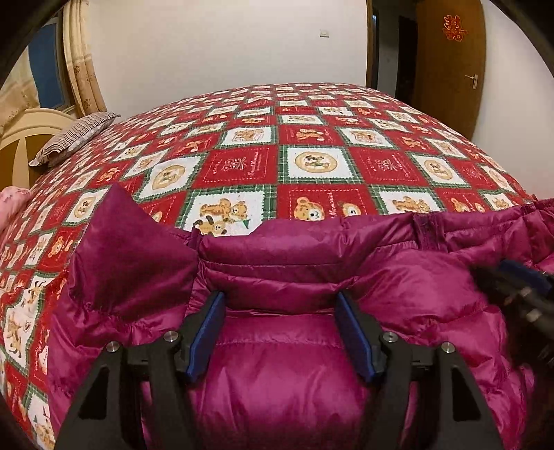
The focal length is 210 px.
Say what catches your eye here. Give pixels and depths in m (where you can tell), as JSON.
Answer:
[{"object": "striped pillow", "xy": [76, 135]}, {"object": "magenta quilted puffer garment", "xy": [311, 270], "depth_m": 0.118}, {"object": "cream headboard", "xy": [24, 138]}]

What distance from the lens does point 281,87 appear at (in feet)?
2.467

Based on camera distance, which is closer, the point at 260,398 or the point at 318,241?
the point at 260,398

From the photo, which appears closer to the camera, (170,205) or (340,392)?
(340,392)

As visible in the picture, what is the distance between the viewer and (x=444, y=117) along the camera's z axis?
1426 millimetres

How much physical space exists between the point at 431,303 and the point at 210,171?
0.828ft

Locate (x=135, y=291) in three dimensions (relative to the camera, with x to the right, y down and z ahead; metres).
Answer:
(-0.084, 0.030, 0.101)

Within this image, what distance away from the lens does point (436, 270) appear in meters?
0.107

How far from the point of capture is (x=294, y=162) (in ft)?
0.793

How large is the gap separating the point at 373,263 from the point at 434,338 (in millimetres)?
59

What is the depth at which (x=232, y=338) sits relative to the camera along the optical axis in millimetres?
100

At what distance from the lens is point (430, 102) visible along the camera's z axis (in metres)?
1.525

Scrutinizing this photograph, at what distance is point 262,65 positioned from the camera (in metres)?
1.301

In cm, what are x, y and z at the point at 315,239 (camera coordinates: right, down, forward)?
(1.9, -0.1, 11.8)

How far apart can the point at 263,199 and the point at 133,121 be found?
0.940 m

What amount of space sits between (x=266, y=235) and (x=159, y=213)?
5.51 inches

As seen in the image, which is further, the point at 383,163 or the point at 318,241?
the point at 383,163

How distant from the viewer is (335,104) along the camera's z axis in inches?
19.05
